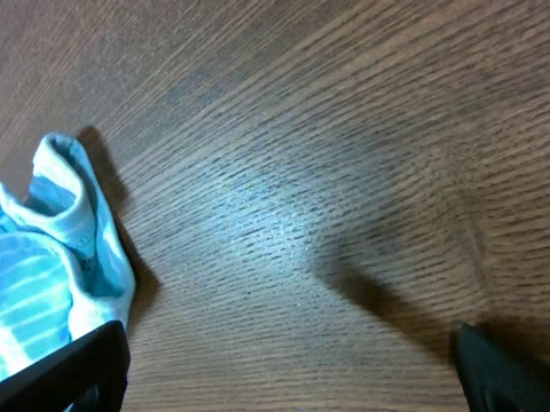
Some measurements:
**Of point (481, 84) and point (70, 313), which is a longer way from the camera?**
That would be point (70, 313).

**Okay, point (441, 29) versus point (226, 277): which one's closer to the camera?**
The closer one is point (441, 29).

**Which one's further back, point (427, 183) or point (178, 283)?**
The more distant is point (178, 283).

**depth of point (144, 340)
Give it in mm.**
Depth: 184 millimetres.

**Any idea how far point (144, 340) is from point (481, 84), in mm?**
My estimate is 176 millimetres.

